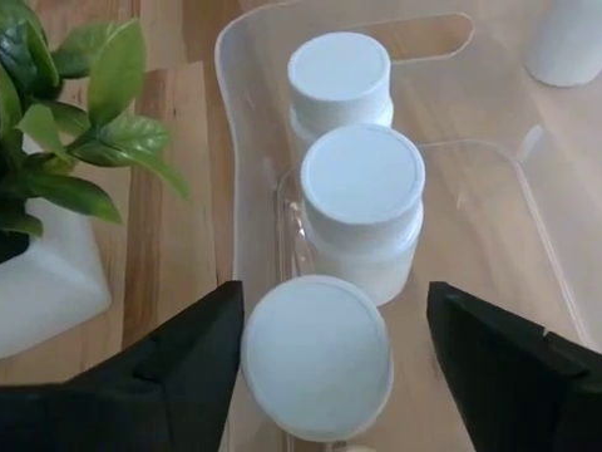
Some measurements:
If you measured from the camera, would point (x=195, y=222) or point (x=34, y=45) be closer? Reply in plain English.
Point (x=34, y=45) is closer.
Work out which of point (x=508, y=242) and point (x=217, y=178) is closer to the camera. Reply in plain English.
Point (x=508, y=242) sits closer.
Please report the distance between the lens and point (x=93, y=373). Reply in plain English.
Approximately 6.0cm.
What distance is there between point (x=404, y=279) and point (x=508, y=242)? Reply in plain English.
Looks like 5.5cm.
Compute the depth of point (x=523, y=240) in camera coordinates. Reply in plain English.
I'd estimate 18.1cm.
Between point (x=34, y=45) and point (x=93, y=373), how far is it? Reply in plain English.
The distance is about 9.6cm.
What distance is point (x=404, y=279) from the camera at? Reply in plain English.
Approximately 16.8cm.
